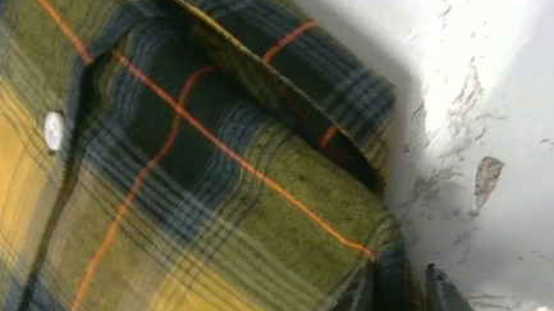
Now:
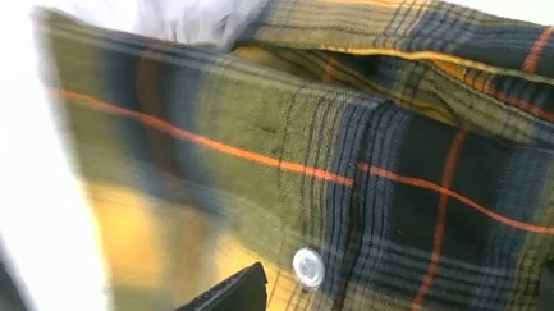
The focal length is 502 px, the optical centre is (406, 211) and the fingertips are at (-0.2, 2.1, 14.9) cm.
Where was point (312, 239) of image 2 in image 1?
[62, 106]
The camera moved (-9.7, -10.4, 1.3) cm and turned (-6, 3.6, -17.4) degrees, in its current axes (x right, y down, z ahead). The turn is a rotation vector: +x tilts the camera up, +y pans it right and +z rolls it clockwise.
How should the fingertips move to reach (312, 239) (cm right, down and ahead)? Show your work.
Match in image 1: (62, 106)
Lens distortion: small
Without the rotation = (62, 106) rotated by (6, -3.6, 17.4) degrees = (59, -69)
Shift in y = -69 − 239 = -308 px
Pixels from centre = -69 − 211 = -280 px
Depth = (focal length × move down − pixels from centre × move ahead) / shift = (502 × (-10.4) − (-280) × 1.3) / (-308) = (-5220.8 − (-364)) / (-308) = -4856.8 / (-308) = 15.8 cm
Right of the camera = (x − centre x) × depth / focal length = (312 − 406) × 15.8 / 502 = -3.0 cm
Down from the camera = (y − centre y) × depth / focal length = (239 − 211) × 15.8 / 502 = 0.9 cm
From the fingertips = (right, down, depth) − fingertips = (-3.0, 0.9, 15.8) − (-0.2, 2.1, 14.9) = (-2.8, -1.2, 0.9) cm
Between the fingers? maybe
